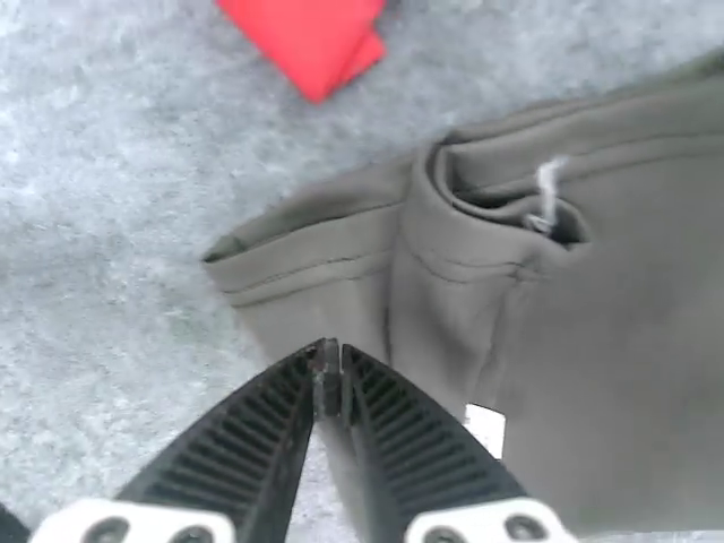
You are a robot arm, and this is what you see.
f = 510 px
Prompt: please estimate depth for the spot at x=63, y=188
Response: 16.1 cm

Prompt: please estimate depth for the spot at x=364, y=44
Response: 13.1 cm

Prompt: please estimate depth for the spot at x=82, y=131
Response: 15.2 cm

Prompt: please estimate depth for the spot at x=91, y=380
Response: 19.5 cm

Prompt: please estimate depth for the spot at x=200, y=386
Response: 19.5 cm

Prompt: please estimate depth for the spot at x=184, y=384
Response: 19.5 cm

